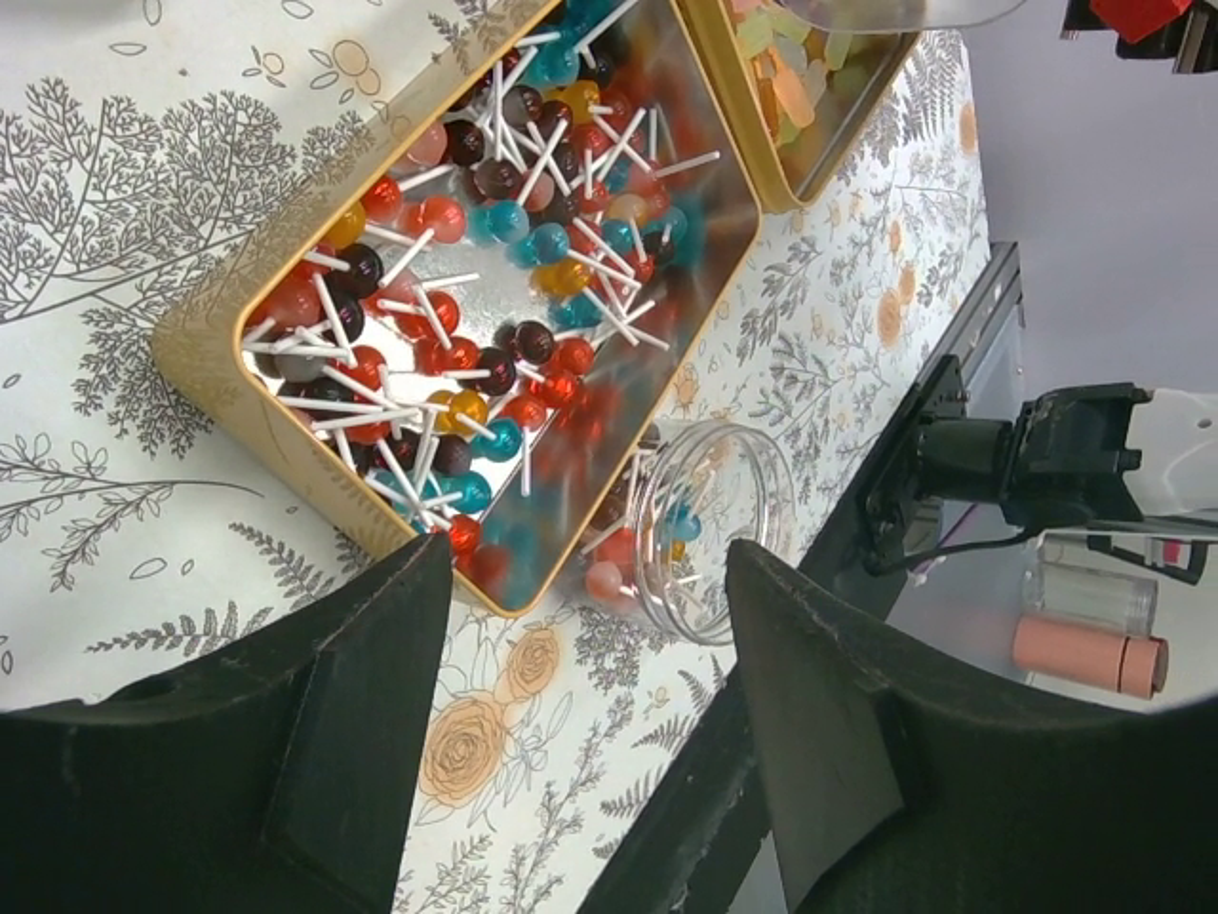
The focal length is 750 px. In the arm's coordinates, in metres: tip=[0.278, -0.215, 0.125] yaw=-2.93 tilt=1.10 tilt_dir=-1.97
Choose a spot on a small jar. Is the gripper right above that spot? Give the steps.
Small jar: pixel (636, 579)
Going straight down, the gripper lands at: (360, 516)
Offset right in the image ~ 0.109 m
Offset up in the image ~ -0.034 m
Image right, in the arm's axes = (cos(yaw), sin(yaw)) = (cos(-2.93), sin(-2.93)) = (-0.978, -0.210)
Image up, in the arm's axes = (-sin(yaw), cos(yaw)) = (0.210, -0.978)
Move = offset right * image right + offset up * image up = 0.109 * (-0.978, -0.210) + (-0.034) * (0.210, -0.978) = (-0.114, 0.010) m
Goal = tip + move = (0.278, -0.215) + (-0.114, 0.010) = (0.164, -0.205) m
Distance to move = sqrt((-0.114)**2 + 0.010**2) = 0.114 m
Lined up (within 0.02 m)? 0.114 >= 0.02, so no
